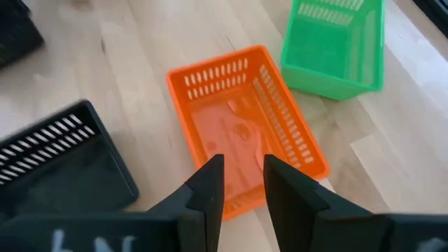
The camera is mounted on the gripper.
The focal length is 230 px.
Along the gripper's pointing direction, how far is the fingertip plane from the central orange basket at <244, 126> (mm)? The central orange basket at <244, 126> is 168 millimeters ahead.
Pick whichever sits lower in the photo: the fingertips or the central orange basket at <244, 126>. In the photo, the fingertips appear lower than the central orange basket at <244, 126>.
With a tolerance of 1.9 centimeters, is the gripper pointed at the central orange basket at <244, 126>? No
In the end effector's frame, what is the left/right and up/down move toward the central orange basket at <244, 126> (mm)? The alignment correction needed for the central orange basket at <244, 126> in the tool frame is 14 millimeters to the right and 42 millimeters down.
